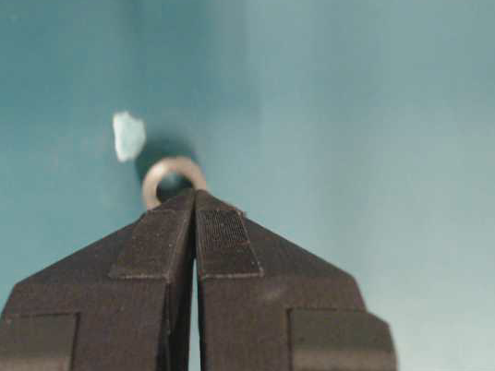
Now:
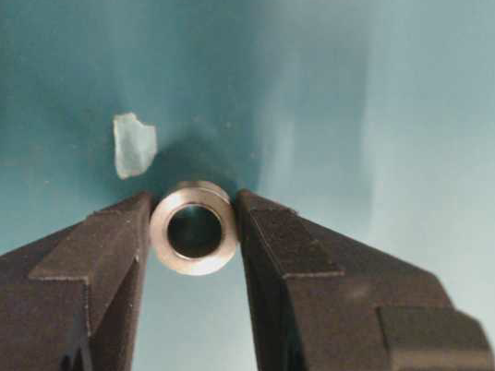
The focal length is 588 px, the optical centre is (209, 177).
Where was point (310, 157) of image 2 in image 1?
[258, 135]
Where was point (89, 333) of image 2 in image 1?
on the gripper
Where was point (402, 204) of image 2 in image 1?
[329, 166]
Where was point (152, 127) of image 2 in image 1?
[141, 120]
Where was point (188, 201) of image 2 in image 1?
[169, 169]
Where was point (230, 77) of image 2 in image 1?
[194, 81]
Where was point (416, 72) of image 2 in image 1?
[328, 68]
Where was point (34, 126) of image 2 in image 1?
[56, 126]
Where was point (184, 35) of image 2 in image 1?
[159, 53]
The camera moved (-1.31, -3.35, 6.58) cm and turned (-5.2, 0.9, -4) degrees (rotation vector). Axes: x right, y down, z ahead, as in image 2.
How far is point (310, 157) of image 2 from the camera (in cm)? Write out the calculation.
In image 1: (258, 135)
Lens distortion: small
Without the rotation = (258, 135) rotated by (5.2, -0.9, 4) degrees = (254, 84)
Shift in y = 84 - 157 = -73 px
Pixels from centre = 84 - 177 = -93 px
Depth = (focal length × move down - pixels from centre × move ahead) / shift = (588 × (-3.35) - (-93) × 6.58) / (-73) = (-1969.8 - (-611.94)) / (-73) = -1357.86 / (-73) = 18.6 cm
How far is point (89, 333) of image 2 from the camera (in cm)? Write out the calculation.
In image 1: it moves with the camera, so can't triangulate
Depth by eye ≈ 10.4 cm
